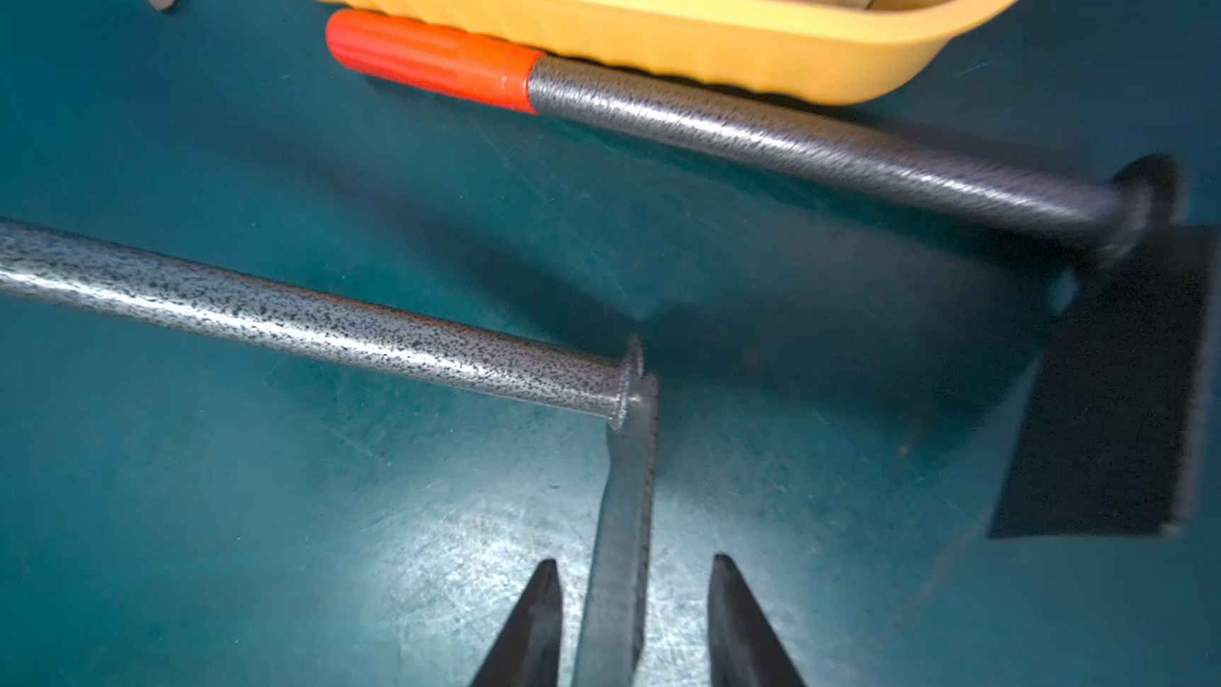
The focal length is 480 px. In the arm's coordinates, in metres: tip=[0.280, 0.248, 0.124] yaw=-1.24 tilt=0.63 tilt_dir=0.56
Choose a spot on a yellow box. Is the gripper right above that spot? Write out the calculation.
Yellow box: pixel (664, 14)
Going straight down, the gripper lands at: (678, 501)
Gap right in the picture ~ 0.002 m
Gap up in the picture ~ 0.153 m
Picture right, in the arm's axes = (cos(yaw), sin(yaw)) = (cos(-1.24), sin(-1.24)) = (0.325, -0.946)
Picture up, in the arm's axes = (-sin(yaw), cos(yaw)) = (0.946, 0.325)
Move = gap right * picture right + gap up * picture up = 0.002 * (0.325, -0.946) + 0.153 * (0.946, 0.325) = (0.145, 0.048) m
Target = tip + move = (0.280, 0.248) + (0.145, 0.048) = (0.425, 0.296) m
Distance to move = sqrt(0.145**2 + 0.048**2) = 0.153 m
Lined up (within 0.02 m)? 0.153 >= 0.02, so no
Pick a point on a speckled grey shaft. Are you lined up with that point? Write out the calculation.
Speckled grey shaft: pixel (342, 337)
Going straight down, the gripper lands at: (678, 501)
Gap right in the picture ~ -0.101 m
Gap up in the picture ~ 0.057 m
Picture right, in the arm's axes = (cos(yaw), sin(yaw)) = (cos(-1.24), sin(-1.24)) = (0.325, -0.946)
Picture up, in the arm's axes = (-sin(yaw), cos(yaw)) = (0.946, 0.325)
Move = gap right * picture right + gap up * picture up = -0.101 * (0.325, -0.946) + 0.057 * (0.946, 0.325) = (0.021, 0.114) m
Target = tip + move = (0.280, 0.248) + (0.021, 0.114) = (0.301, 0.362) m
Distance to move = sqrt(0.021**2 + 0.114**2) = 0.116 m
Lined up (within 0.02 m)? 0.116 >= 0.02, so no
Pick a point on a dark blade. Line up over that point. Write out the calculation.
Dark blade: pixel (1119, 398)
Going straight down, the gripper lands at: (678, 501)
Gap right in the picture ~ 0.130 m
Gap up in the picture ~ 0.039 m
Picture right, in the arm's axes = (cos(yaw), sin(yaw)) = (cos(-1.24), sin(-1.24)) = (0.325, -0.946)
Picture up, in the arm's axes = (-sin(yaw), cos(yaw)) = (0.946, 0.325)
Move = gap right * picture right + gap up * picture up = 0.130 * (0.325, -0.946) + 0.039 * (0.946, 0.325) = (0.079, -0.110) m
Target = tip + move = (0.280, 0.248) + (0.079, -0.110) = (0.359, 0.138) m
Distance to move = sqrt(0.079**2 + (-0.110)**2) = 0.135 m
Lined up already (within 0.02 m)? 0.135 >= 0.02, so no
